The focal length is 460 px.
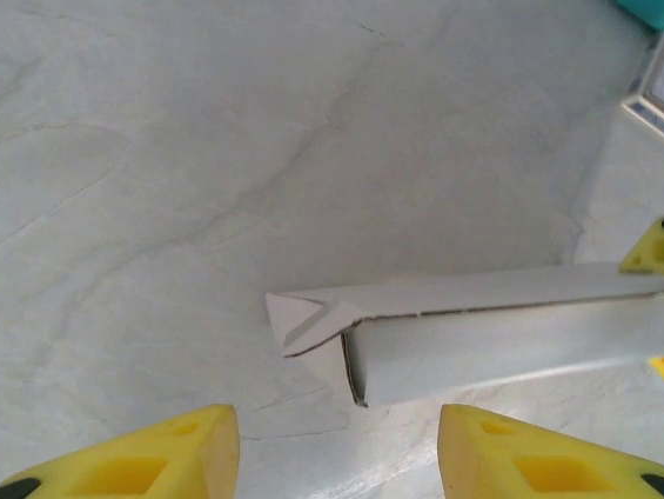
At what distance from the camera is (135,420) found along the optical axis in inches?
9.67

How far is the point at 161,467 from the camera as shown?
0.225 ft

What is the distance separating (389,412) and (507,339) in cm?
16.1

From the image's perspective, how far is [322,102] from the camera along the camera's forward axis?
0.281 meters

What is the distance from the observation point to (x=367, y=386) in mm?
127

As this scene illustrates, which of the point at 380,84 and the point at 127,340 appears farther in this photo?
the point at 380,84

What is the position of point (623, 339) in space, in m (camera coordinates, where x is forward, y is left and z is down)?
(0.147, -0.095, 0.029)

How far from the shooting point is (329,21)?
0.286m

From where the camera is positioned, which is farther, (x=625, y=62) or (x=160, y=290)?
(x=625, y=62)

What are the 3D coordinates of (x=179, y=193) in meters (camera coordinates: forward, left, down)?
(0.258, 0.085, -0.031)

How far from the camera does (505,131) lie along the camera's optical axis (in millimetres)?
310

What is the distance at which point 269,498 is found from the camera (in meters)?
0.259

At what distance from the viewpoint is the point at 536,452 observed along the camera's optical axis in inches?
2.74

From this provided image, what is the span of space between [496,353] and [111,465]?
0.106 m

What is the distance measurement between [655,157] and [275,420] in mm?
328

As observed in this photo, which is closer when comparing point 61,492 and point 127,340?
point 61,492

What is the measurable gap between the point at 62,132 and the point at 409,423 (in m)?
0.258

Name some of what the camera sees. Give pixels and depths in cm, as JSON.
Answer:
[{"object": "paper box", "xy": [494, 337], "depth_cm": 13.5}]
